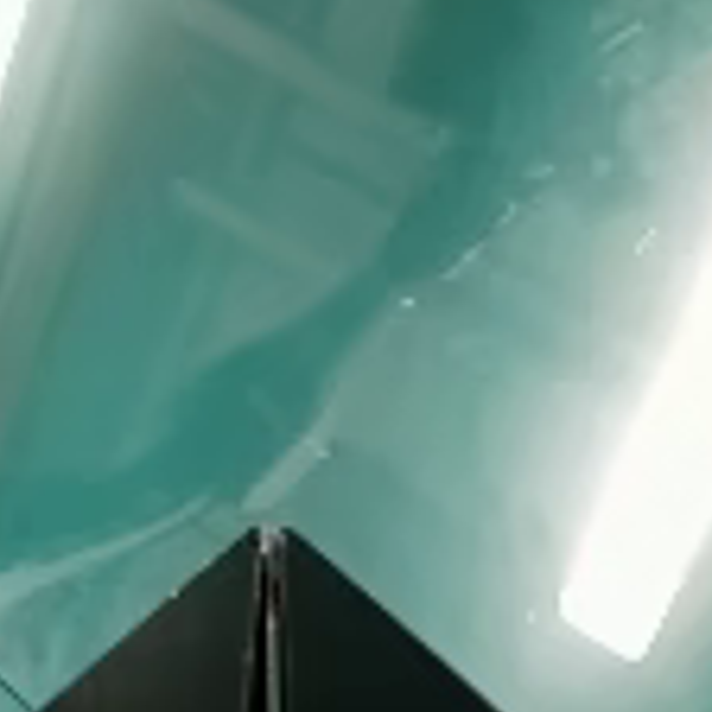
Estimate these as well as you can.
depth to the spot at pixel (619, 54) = 49cm
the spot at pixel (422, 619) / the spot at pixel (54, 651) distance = 20cm
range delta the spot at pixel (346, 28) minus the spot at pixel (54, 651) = -10cm
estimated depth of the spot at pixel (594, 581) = 50cm
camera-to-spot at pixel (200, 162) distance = 59cm
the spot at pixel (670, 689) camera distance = 49cm
